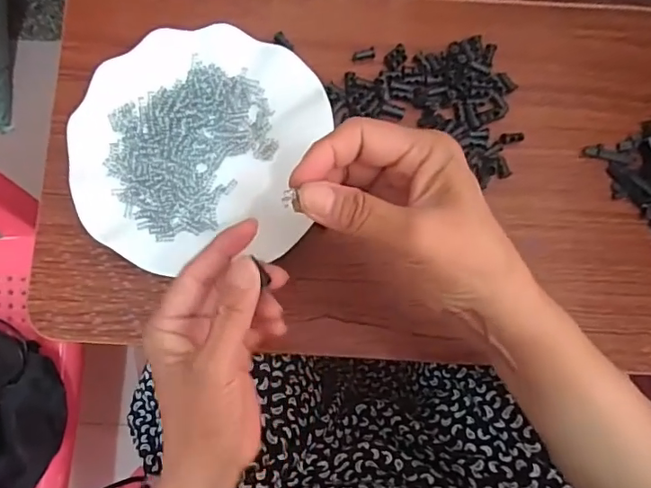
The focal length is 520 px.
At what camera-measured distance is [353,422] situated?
0.52 m

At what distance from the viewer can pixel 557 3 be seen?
0.46 m

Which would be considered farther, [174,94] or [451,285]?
[174,94]

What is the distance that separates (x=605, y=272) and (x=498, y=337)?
6.64 inches

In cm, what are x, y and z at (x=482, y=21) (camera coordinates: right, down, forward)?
(11.8, -17.3, 44.6)

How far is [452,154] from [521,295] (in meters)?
0.08

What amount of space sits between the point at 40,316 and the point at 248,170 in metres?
0.19

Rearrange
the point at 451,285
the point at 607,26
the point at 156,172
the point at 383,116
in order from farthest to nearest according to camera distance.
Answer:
the point at 607,26
the point at 383,116
the point at 156,172
the point at 451,285

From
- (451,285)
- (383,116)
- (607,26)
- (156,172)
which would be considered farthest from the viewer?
(607,26)

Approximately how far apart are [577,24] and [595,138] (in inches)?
3.84

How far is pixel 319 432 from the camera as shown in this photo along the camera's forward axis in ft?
1.59

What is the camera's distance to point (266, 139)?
392 millimetres

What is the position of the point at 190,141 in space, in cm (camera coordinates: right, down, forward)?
(-10.2, -7.5, 37.9)

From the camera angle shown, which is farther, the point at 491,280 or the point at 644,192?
the point at 644,192

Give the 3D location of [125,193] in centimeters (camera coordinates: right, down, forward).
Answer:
(-14.5, -3.5, 35.7)

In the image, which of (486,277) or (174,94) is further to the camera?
(174,94)

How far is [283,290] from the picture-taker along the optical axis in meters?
0.37

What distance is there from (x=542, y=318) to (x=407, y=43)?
0.25 m

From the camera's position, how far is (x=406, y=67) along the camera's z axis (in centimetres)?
42.6

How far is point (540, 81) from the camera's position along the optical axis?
43.6cm

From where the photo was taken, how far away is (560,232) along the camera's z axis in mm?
417

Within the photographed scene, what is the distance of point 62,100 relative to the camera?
0.38 m

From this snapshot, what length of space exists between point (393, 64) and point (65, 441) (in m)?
0.51
